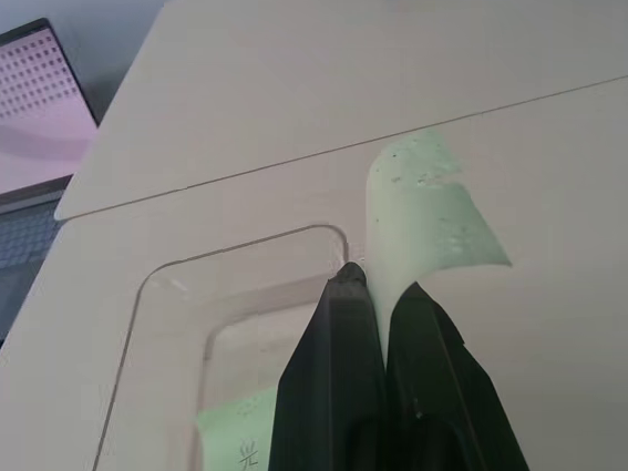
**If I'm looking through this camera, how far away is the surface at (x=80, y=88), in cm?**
66.4 cm

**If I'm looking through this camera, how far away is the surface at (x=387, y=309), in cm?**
7.0 cm

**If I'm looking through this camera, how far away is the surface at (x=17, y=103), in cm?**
70.0 cm

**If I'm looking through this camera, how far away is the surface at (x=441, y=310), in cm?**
7.1 cm

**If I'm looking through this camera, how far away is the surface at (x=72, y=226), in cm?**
35.9 cm

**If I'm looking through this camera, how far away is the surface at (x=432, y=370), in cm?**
6.1 cm

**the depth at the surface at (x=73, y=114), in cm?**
65.6 cm

